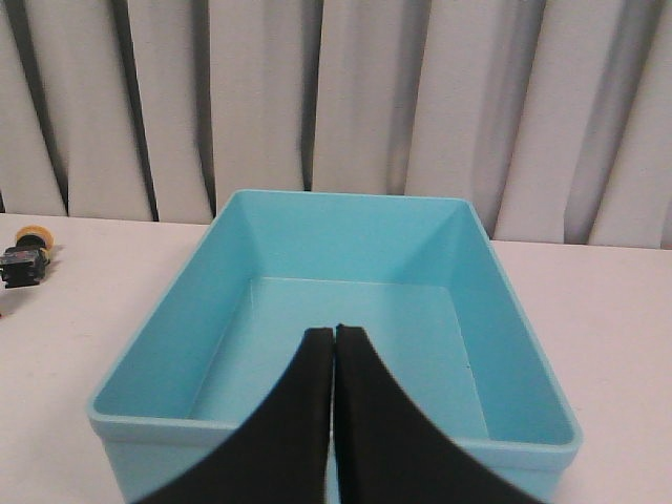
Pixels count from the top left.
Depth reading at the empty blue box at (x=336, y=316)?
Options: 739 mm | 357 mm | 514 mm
514 mm

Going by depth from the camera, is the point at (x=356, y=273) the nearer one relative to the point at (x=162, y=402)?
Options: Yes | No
No

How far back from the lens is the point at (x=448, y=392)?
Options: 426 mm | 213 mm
426 mm

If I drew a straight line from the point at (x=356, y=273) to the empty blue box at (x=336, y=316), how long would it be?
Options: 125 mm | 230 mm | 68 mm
68 mm

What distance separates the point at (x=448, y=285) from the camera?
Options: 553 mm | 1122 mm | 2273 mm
553 mm

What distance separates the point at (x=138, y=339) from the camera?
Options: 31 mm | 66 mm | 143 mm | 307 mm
307 mm

